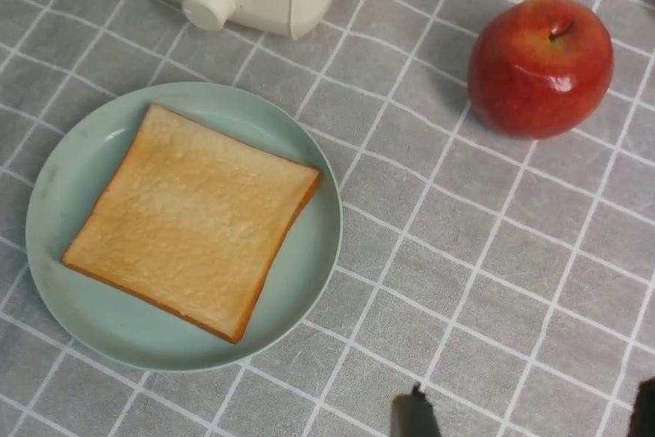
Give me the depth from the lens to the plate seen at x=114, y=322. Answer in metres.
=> 0.40 m.
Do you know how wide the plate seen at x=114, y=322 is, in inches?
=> 7 in.
